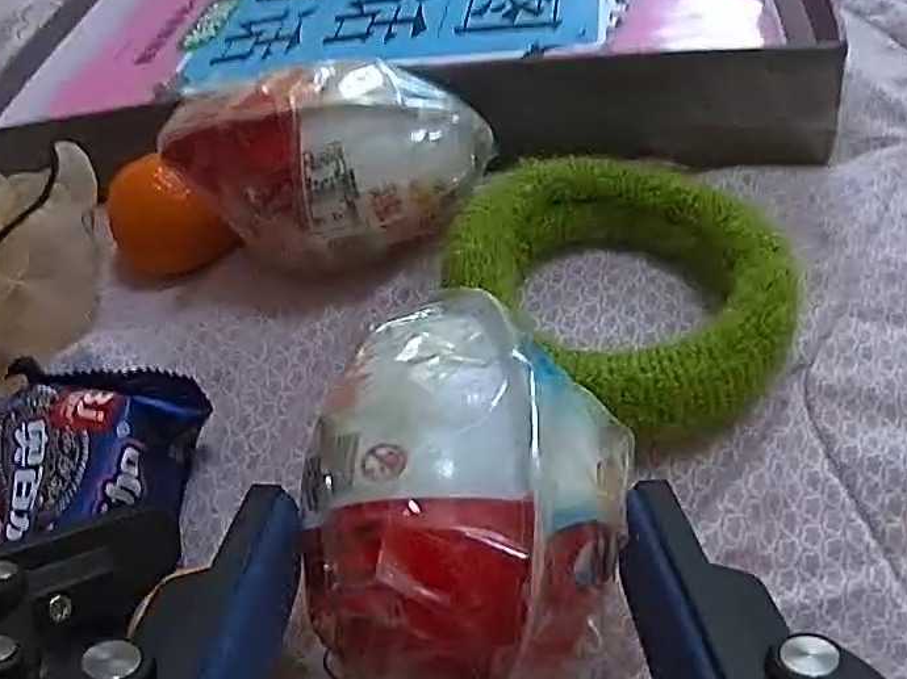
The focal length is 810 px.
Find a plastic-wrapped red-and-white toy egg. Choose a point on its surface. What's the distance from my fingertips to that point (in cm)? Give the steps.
Where the fingertips would meet: pixel (469, 518), depth ≈ 12.9 cm
Plastic-wrapped red-and-white toy egg: pixel (459, 533), depth ≈ 9.9 cm
Forward = object depth − fingertip depth = 9.9 − 12.9 = -3.0 cm
Right of the fingertips ≈ -0.2 cm
Down from the fingertips ≈ -0.6 cm
Distance = √(forward² + right² + down²) = √((-3.0)² + (-0.2)² + (-0.6)²) = 3.1 cm
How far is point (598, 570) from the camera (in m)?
0.107
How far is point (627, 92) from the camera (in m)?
0.203
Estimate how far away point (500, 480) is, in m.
0.102
